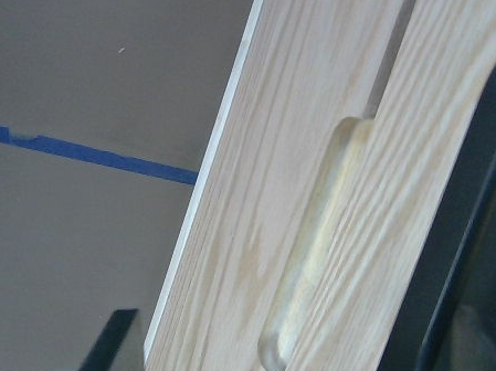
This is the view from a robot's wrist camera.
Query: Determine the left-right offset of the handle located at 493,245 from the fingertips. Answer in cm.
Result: 4.9 centimetres to the right.
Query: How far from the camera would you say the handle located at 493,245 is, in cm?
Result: 13.2 centimetres, roughly.
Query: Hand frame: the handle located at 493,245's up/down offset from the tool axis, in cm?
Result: I'd say 3.1 centimetres up.
